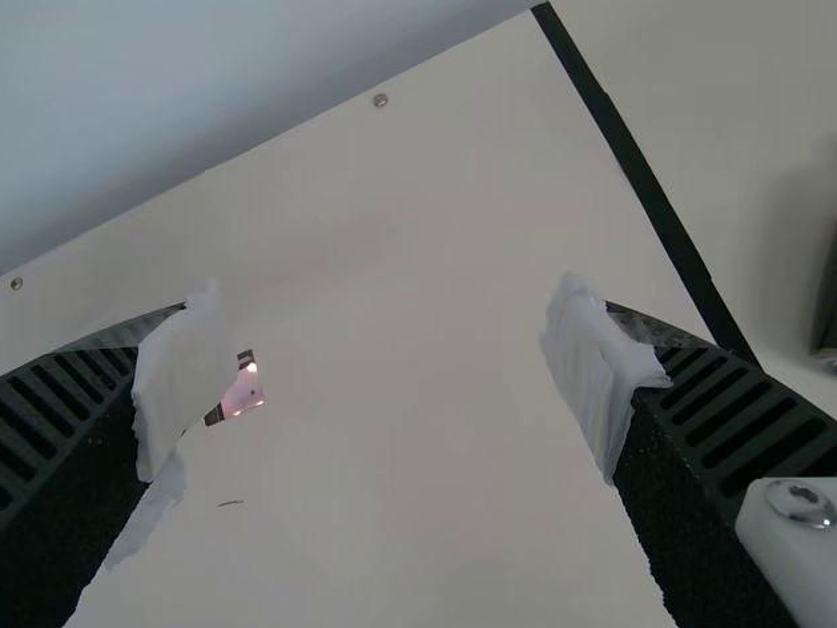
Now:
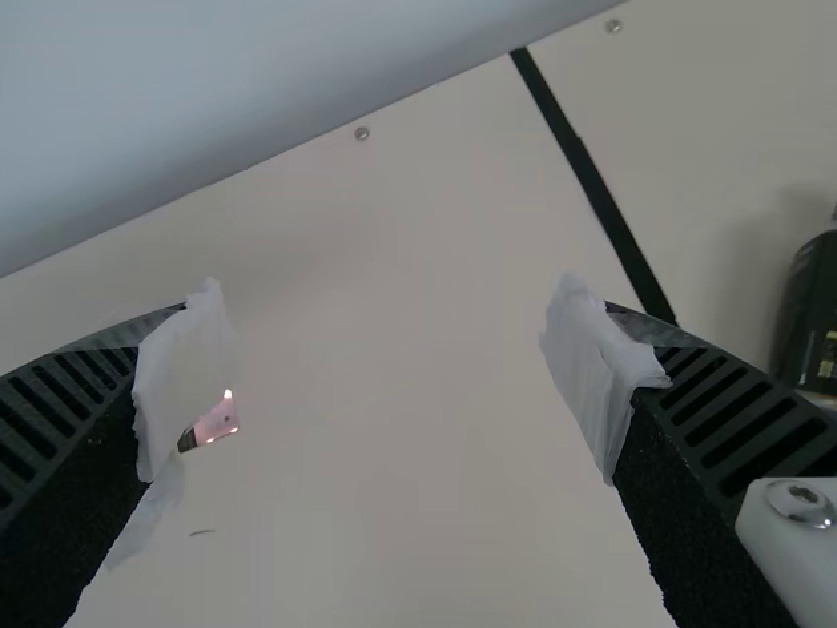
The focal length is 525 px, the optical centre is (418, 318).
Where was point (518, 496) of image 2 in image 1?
[544, 469]
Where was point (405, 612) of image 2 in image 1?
[430, 585]
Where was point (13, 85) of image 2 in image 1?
[30, 61]
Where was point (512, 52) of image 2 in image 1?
[534, 8]
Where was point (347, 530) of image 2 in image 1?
[371, 503]
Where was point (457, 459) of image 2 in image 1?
[481, 432]
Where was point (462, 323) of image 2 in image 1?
[485, 293]
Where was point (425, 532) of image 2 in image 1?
[449, 506]
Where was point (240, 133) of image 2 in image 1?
[257, 106]
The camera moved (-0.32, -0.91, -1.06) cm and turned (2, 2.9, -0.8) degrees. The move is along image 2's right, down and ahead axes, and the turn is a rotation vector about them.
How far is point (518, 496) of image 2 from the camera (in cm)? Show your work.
Match in image 1: (544, 469)
Lens distortion: small
Corrected for the turn = (544, 469) rotated by (-2, -2.9, 0.8) degrees = (515, 489)
Disparity in y = 489 - 496 = -7 px, too small to triangulate
Estimated depth: about 39.5 cm
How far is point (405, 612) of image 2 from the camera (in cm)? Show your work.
Match in image 1: (430, 585)
Lens distortion: small
Corrected for the turn = (430, 585) rotated by (-2, -2.9, 0.8) degrees = (399, 609)
Disparity in x = 399 - 405 = -6 px, too small to triangulate
Estimated depth: about 38.9 cm
